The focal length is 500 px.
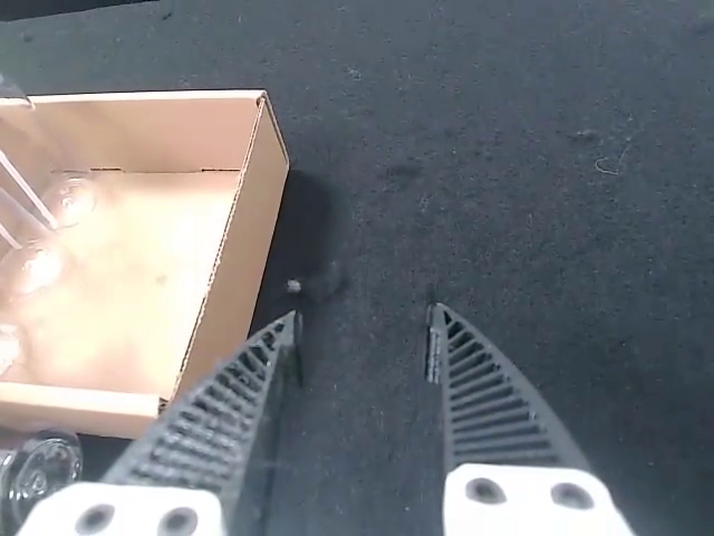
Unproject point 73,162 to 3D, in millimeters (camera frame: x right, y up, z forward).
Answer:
(-176, 64, 304)

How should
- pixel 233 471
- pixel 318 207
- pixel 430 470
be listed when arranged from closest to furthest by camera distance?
pixel 233 471
pixel 430 470
pixel 318 207

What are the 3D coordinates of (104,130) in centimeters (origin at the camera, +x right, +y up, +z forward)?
(-14.8, 7.8, 28.7)

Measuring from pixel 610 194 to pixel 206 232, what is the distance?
218mm

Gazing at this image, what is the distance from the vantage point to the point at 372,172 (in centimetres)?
29.5

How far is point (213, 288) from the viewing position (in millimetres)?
203

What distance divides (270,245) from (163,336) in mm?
72

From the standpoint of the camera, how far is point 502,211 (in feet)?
0.875

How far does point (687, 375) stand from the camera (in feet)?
0.683

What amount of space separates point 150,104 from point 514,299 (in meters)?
0.211

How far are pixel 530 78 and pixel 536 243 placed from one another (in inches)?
5.02

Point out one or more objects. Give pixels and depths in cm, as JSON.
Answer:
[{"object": "box", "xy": [240, 213], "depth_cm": 22.9}]

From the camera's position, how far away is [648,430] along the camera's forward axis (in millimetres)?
200

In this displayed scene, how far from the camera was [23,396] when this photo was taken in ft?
0.566

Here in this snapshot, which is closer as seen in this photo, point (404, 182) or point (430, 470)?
point (430, 470)

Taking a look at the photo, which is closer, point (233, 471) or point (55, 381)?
point (233, 471)

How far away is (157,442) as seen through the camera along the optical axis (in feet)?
0.293

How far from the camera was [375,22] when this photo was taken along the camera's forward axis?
37.4cm
